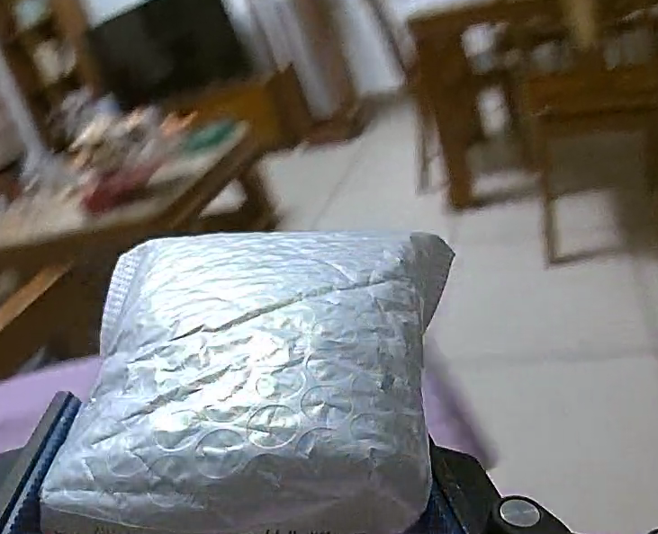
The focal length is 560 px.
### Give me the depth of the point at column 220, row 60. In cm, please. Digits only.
336.2

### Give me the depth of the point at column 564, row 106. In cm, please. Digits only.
143.1

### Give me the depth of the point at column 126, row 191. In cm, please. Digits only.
190.0

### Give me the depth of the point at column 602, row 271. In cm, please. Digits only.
153.0

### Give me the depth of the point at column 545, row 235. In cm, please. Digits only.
164.2

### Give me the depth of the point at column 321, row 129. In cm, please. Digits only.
335.4

